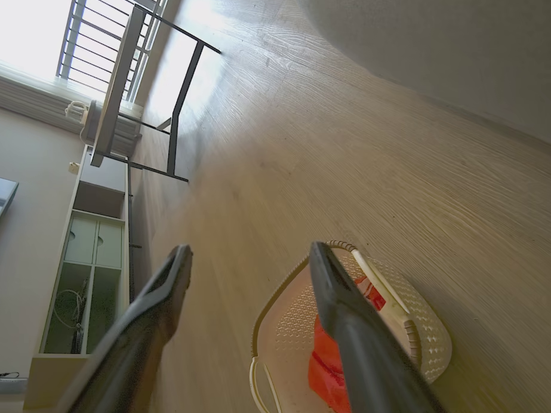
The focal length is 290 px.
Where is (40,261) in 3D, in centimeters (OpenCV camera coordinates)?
(-148.4, 34.9, 173.4)

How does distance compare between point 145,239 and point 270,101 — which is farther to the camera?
point 145,239

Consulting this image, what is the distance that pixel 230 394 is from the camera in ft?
2.784

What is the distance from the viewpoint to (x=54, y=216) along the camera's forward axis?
2072 mm

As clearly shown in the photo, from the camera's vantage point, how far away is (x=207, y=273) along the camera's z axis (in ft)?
3.727

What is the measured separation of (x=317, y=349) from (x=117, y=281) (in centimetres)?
144.0

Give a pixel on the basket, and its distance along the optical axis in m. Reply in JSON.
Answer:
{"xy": [422, 324], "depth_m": 0.363}

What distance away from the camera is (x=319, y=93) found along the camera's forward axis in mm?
820

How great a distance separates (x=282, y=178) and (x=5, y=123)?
10.805 feet

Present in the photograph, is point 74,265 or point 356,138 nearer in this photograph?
point 356,138

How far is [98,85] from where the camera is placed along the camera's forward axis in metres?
3.298

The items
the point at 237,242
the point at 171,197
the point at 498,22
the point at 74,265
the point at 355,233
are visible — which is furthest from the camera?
the point at 171,197

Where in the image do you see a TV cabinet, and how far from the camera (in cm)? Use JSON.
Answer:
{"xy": [86, 270], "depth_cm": 148.1}

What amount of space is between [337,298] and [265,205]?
82.9 centimetres

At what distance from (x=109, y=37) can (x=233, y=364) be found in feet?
12.063

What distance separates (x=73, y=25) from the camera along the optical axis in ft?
9.538

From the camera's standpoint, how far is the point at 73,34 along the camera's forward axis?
2.945m

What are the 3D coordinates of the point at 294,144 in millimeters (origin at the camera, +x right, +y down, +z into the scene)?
(52, -178, 866)

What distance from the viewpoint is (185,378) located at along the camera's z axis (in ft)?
3.617

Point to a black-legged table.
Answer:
(146, 97)
